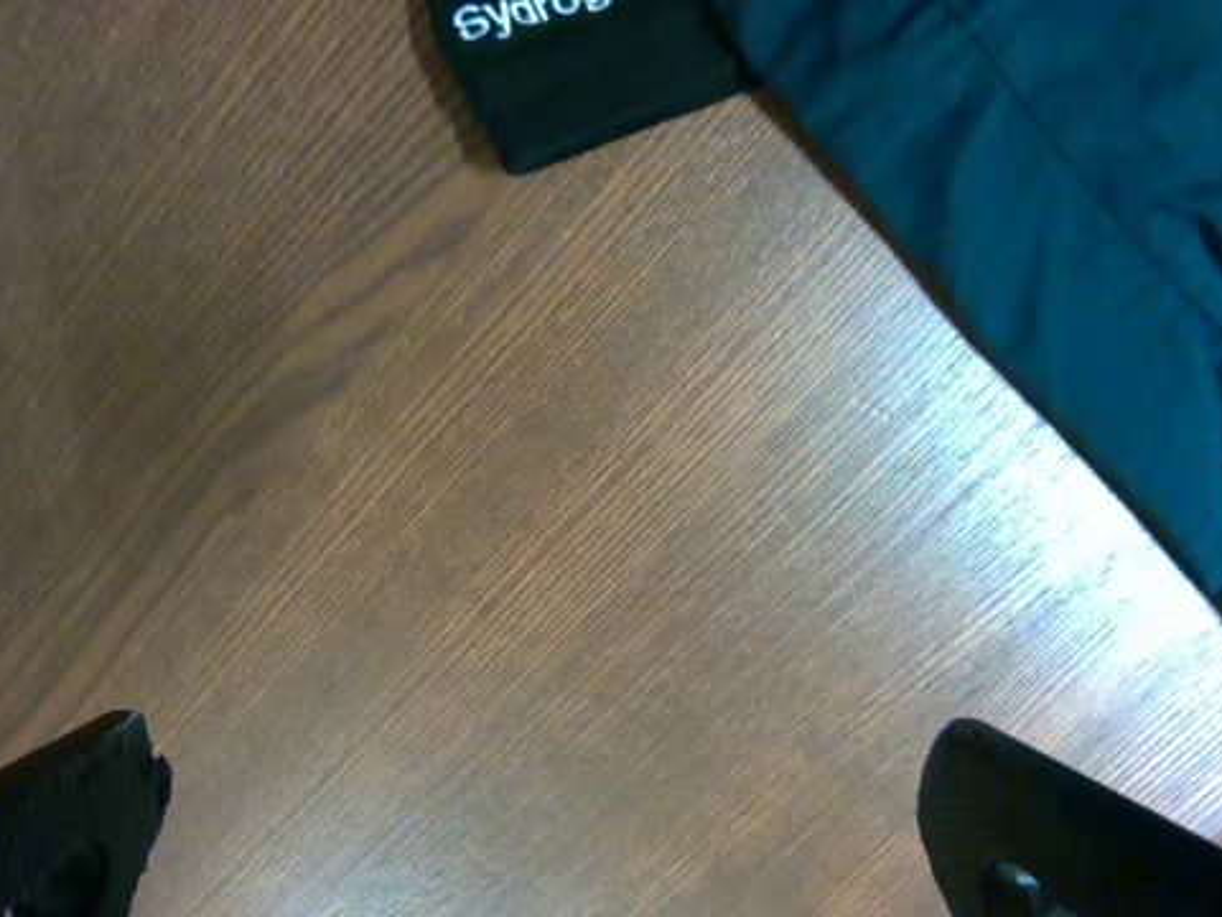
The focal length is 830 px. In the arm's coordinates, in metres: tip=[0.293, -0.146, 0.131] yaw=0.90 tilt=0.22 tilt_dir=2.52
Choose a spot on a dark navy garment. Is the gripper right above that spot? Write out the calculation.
Dark navy garment: pixel (1098, 151)
Where the gripper would land: (547, 474)
Error right in the image ≈ 0.142 m
Error up in the image ≈ 0.088 m
Image right, in the arm's axes = (cos(yaw), sin(yaw)) = (cos(0.90), sin(0.90)) = (0.622, 0.783)
Image up, in the arm's axes = (-sin(yaw), cos(yaw)) = (-0.783, 0.622)
Move = error right * image right + error up * image up = 0.142 * (0.622, 0.783) + 0.088 * (-0.783, 0.622) = (0.019, 0.166) m
Target = tip + move = (0.293, -0.146) + (0.019, 0.166) = (0.312, 0.020) m
Distance to move = sqrt(0.019^2 + 0.166^2) = 0.167 m
Lined up (within 0.02 m)? 0.167 >= 0.02, so no
